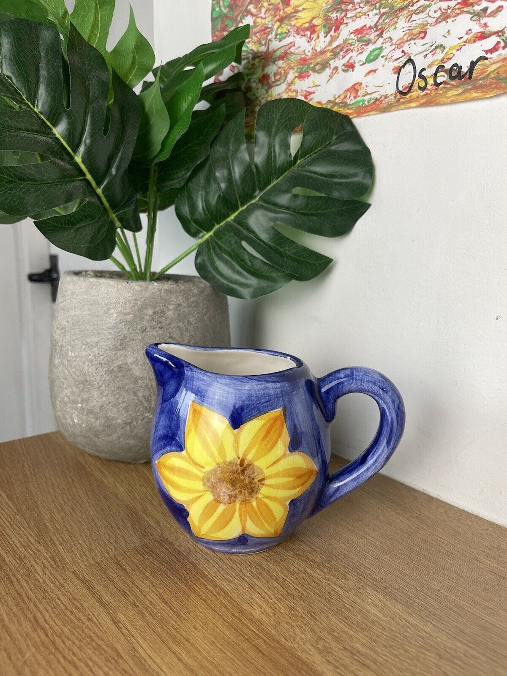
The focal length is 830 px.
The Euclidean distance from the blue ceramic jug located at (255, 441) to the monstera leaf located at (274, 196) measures 21.5 cm.
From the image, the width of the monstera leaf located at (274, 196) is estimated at 15.6 cm.
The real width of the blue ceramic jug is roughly 14.1 cm.
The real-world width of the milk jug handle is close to 4.4 cm.
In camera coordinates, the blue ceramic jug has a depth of 45.6 cm.
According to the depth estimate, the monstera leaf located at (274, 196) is 59.9 cm from the camera.
